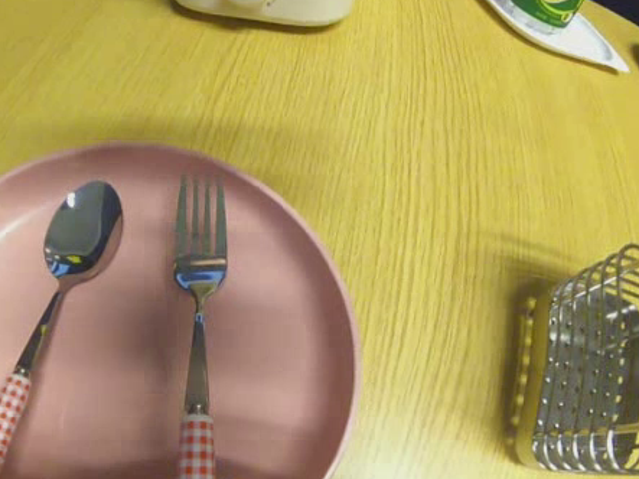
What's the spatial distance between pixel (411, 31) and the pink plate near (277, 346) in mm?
294
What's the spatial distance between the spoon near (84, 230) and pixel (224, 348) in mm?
90
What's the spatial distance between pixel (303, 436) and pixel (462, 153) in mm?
199
